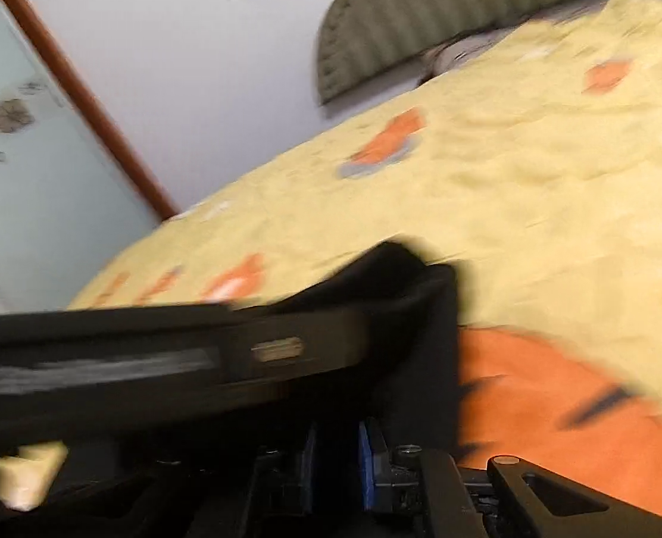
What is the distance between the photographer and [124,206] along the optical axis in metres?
1.642

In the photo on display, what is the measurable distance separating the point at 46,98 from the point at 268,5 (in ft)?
3.048

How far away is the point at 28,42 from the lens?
4.486ft

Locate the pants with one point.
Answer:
[419, 329]

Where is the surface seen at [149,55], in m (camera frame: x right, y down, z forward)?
(-0.676, -0.826, 1.449)

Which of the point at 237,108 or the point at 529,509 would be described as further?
the point at 237,108

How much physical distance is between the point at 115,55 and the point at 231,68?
0.505 m

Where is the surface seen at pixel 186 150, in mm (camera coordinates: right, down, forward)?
(-563, -477, 1651)

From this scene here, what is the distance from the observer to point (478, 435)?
15.0 centimetres

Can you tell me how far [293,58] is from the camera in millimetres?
1407

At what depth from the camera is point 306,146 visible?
0.796 m

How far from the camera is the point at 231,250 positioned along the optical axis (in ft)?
1.716

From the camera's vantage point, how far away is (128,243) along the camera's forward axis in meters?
1.587

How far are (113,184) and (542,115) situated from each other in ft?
5.442

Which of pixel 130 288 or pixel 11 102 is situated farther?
pixel 11 102

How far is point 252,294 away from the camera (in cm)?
37.9

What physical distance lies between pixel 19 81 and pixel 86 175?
19.91 inches

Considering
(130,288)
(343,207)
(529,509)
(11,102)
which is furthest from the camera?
(11,102)
